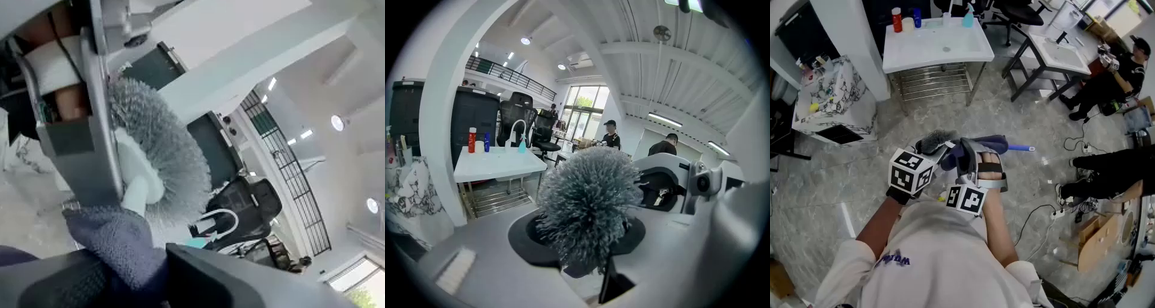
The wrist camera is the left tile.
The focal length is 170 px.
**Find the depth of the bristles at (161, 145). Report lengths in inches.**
4.6 inches

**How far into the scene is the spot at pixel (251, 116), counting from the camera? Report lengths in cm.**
596.1 centimeters

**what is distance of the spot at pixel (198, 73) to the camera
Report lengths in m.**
0.999 meters

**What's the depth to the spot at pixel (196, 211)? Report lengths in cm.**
12.7 centimeters

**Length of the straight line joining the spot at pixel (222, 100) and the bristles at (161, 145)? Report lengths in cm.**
110.1 centimeters

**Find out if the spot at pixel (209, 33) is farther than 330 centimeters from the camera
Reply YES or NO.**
NO

